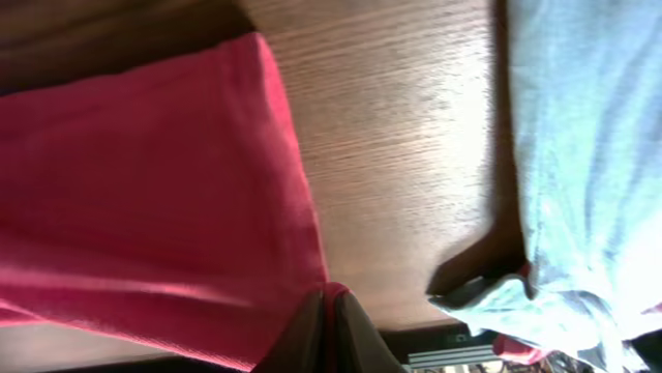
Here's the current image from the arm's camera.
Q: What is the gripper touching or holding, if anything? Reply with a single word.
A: Cloth
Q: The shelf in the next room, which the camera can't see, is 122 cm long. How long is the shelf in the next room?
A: The shelf in the next room is 122 cm long.
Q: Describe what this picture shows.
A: A dark gripper is at the bottom edge by a red cloth lying on a wooden surface, with a crumpled pale blue fabric on the right.
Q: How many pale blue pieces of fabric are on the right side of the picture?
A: There is one pale blue piece of fabric on the right.
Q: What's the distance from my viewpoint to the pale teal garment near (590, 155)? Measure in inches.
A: 5.2
